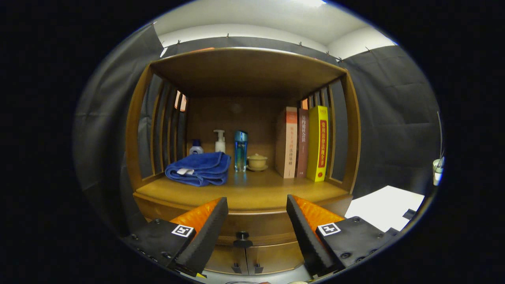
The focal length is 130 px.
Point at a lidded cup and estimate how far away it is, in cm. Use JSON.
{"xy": [257, 162], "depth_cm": 50.5}
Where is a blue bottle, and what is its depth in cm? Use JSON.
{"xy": [240, 150], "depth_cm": 52.6}
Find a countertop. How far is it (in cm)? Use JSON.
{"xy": [244, 193], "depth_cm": 29.9}
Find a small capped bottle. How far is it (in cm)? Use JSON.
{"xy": [196, 147], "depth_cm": 51.2}
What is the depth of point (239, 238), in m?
0.209
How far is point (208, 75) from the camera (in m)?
0.334
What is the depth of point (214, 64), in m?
0.266
